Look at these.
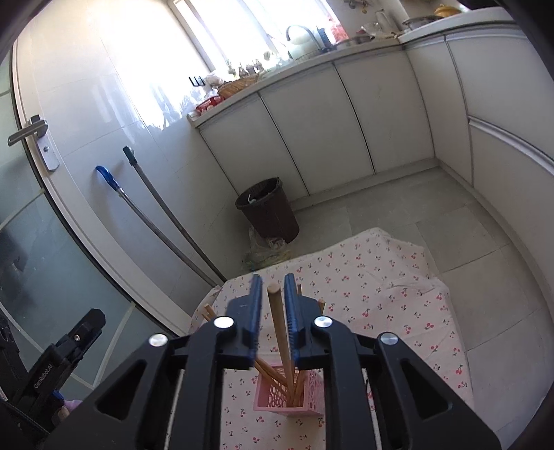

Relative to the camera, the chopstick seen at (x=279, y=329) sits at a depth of 12.6 cm.
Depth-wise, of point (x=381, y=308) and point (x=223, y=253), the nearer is point (x=381, y=308).
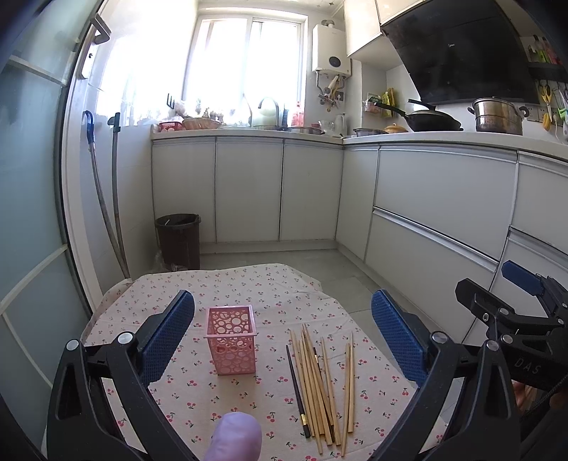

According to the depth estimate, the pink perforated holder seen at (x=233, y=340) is 27.7 cm from the camera.
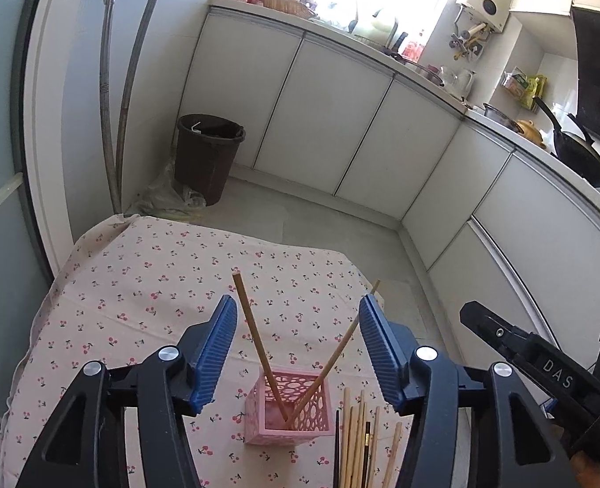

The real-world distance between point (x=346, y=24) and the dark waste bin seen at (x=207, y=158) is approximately 119.5 cm.
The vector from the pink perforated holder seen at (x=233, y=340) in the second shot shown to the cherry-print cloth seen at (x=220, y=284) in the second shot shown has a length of 30.9 cm.
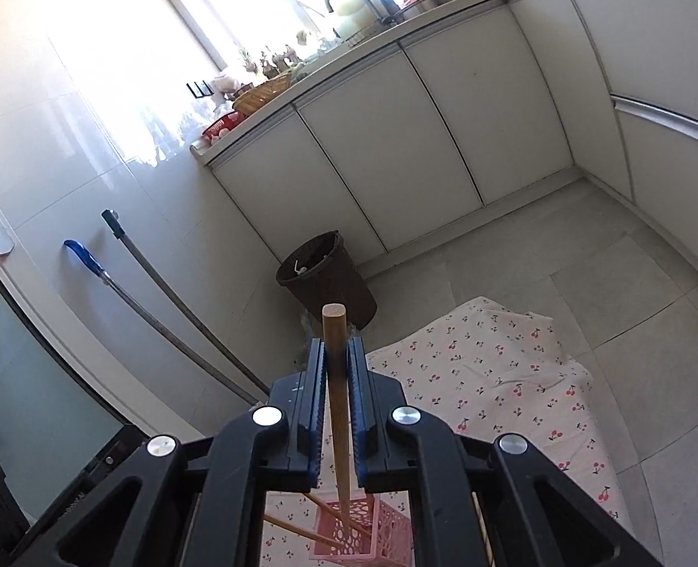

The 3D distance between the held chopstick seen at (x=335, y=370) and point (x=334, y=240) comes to 102.1 cm.
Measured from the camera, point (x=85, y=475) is 12.8 cm away.
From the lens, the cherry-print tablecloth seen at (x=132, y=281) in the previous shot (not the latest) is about 37.1 cm away.
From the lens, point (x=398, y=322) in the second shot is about 7.8 cm away.
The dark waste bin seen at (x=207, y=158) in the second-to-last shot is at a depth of 84.9 cm.
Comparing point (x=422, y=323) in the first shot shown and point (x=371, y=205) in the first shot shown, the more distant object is point (x=371, y=205) in the first shot shown.
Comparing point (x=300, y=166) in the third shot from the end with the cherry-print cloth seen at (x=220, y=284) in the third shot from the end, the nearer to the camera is the cherry-print cloth seen at (x=220, y=284) in the third shot from the end.
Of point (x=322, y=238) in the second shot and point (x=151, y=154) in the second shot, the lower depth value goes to point (x=151, y=154) in the second shot.
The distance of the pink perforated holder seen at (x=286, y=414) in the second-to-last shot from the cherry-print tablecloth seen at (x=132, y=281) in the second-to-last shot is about 30.1 cm.
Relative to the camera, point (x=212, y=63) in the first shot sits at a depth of 132.6 cm.
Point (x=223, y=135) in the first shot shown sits 106.3 cm from the camera.
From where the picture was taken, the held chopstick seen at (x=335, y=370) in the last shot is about 11.8 cm away.
